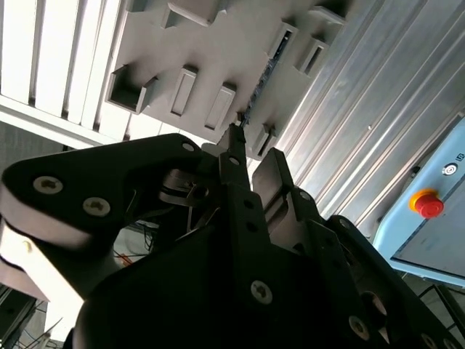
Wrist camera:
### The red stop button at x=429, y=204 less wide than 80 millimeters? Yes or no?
yes

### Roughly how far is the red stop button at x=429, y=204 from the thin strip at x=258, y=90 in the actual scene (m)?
0.251 meters

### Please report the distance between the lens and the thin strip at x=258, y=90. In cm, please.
33.1 centimeters

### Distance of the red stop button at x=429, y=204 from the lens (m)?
0.349 meters

